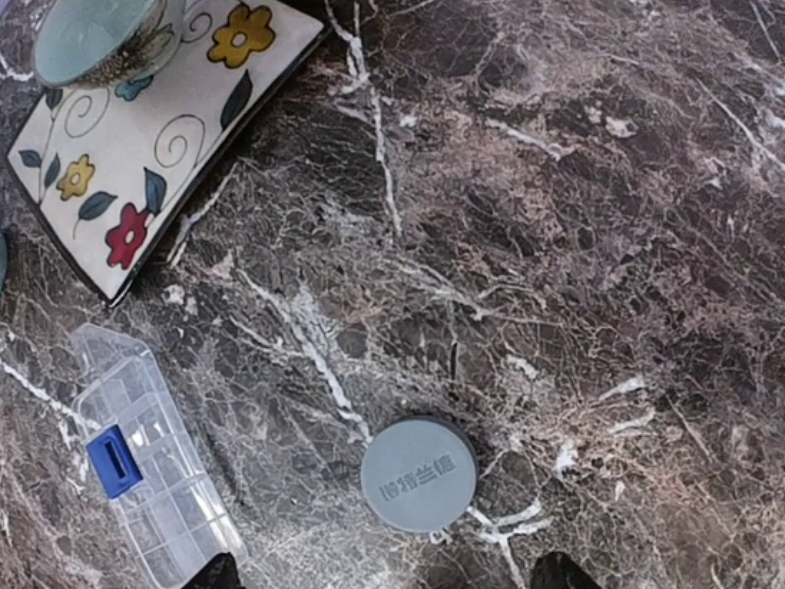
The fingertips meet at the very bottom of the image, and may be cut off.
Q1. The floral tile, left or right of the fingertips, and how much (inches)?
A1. Left: 7.4 in.

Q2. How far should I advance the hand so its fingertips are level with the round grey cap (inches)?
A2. Approx. 3.8 in.

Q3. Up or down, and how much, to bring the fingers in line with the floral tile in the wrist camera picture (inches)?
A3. Up: 2.7 in.

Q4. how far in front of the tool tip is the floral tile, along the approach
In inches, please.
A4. Approx. 9.2 in.

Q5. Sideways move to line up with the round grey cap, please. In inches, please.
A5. Right: 0.5 in.

